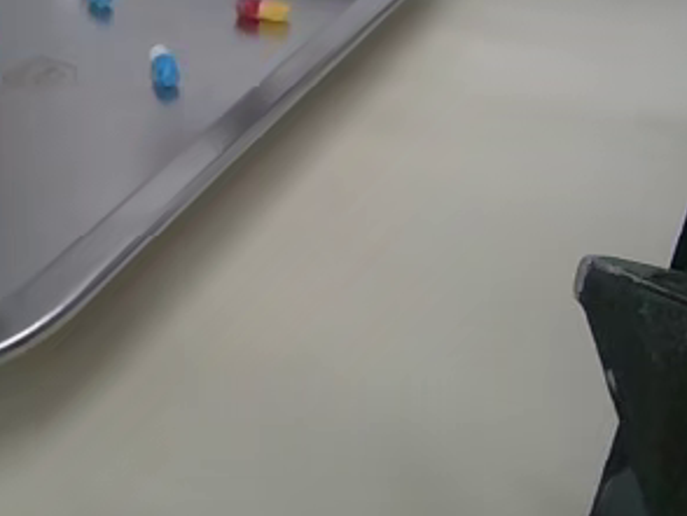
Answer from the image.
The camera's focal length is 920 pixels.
Depth estimate for the spot at (134,349), please.
around 7.2 in
Depth estimate for the spot at (648,482), please.
around 3.8 in
Depth estimate for the spot at (337,498), please.
around 6.3 in
Depth estimate for the spot at (197,505), please.
around 6.2 in
Depth estimate for the spot at (540,36), please.
around 12.4 in
Depth estimate for the spot at (384,85), please.
around 11.1 in
Taking depth into account, what's the distance between the spot at (540,36) and the spot at (197,505)?
around 8.4 in
